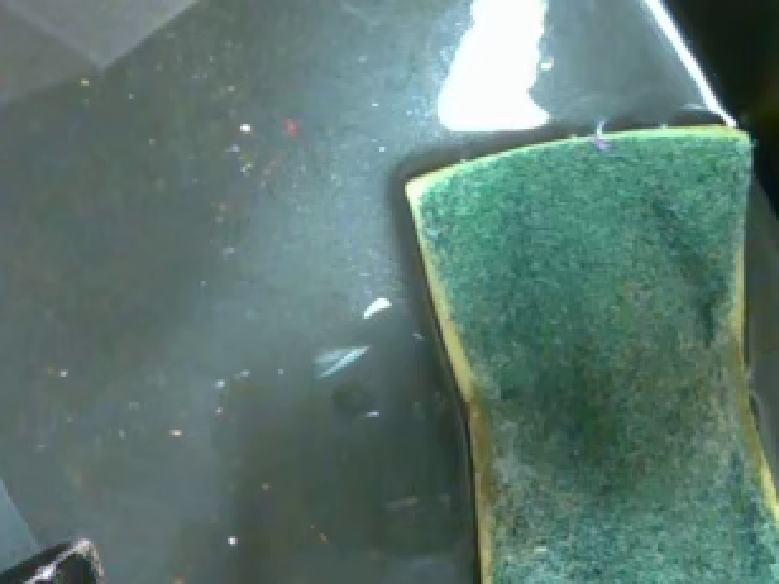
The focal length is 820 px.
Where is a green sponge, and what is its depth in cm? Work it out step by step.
Pixel: (580, 231)
Opposite edges: (474, 451), (749, 413)
Apparent span = √((749 - 474)² + (451 - 413)²) = 278 px
Real span ≈ 4.4 cm
Depth = focal length · real span / apparent span = 820 · 4.4 / 278 = 13.0 cm
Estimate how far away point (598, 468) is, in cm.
12.6
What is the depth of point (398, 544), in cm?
15.4
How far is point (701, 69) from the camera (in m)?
0.149
